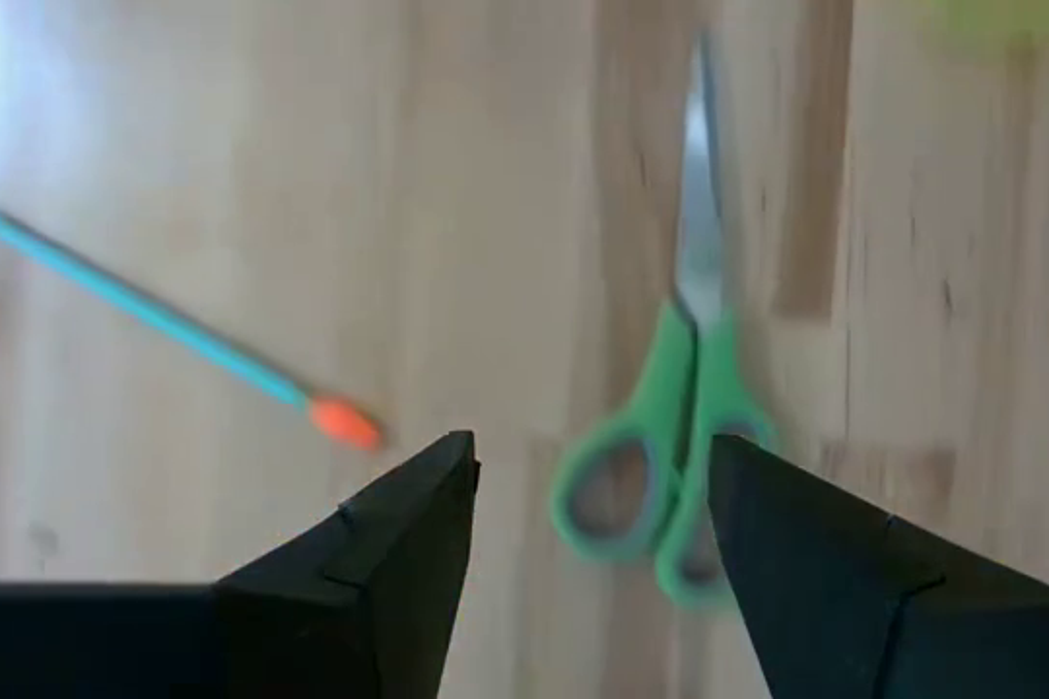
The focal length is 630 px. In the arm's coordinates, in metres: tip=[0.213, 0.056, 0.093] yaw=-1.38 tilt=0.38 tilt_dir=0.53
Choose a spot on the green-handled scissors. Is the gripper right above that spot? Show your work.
Green-handled scissors: at (690, 404)
Going straight down, the gripper lands at: (618, 413)
Error right in the picture ~ 0.024 m
Error up in the picture ~ 0.003 m
Picture right, in the arm's axes = (cos(yaw), sin(yaw)) = (cos(-1.38), sin(-1.38)) = (0.190, -0.982)
Picture up, in the arm's axes = (-sin(yaw), cos(yaw)) = (0.982, 0.190)
Move = error right * picture right + error up * picture up = 0.024 * (0.190, -0.982) + 0.003 * (0.982, 0.190) = (0.008, -0.023) m
Goal = tip + move = (0.213, 0.056) + (0.008, -0.023) = (0.221, 0.033) m
Length of the move = sqrt(0.008**2 + (-0.023)**2) = 0.024 m
Lined up (within 0.02 m)? 0.024 >= 0.02, so no
